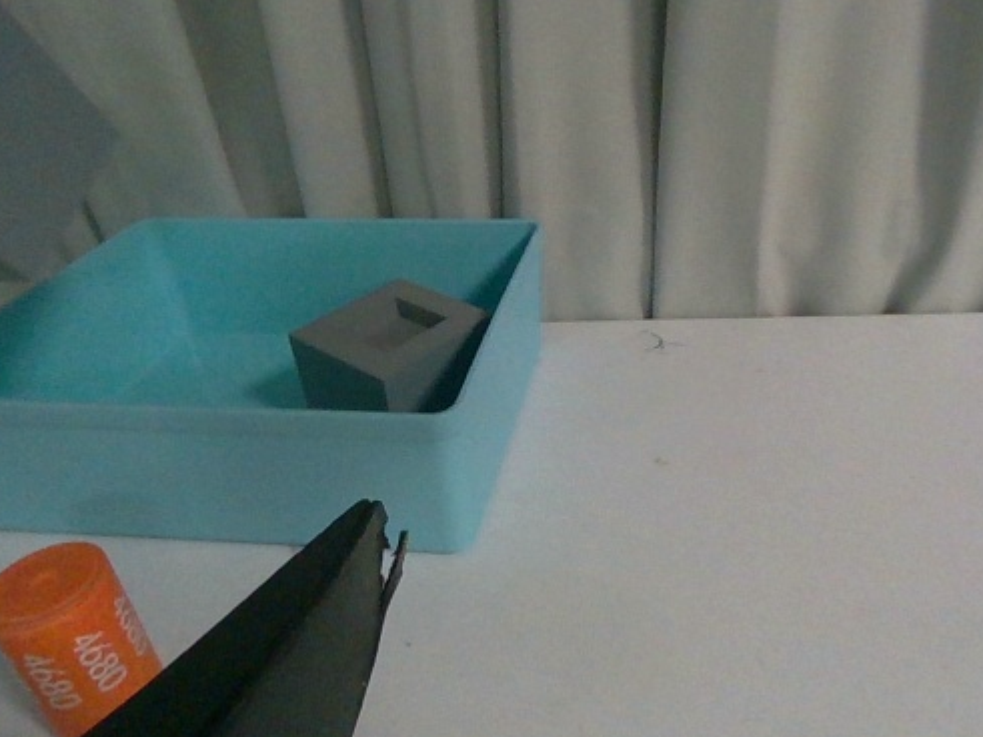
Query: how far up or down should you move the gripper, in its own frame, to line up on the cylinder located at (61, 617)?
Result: It's 19.1 centimetres down in the gripper's frame.
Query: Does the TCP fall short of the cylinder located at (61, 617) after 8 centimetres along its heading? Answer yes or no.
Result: yes
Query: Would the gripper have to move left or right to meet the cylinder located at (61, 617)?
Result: For the cylinder located at (61, 617), it's left.
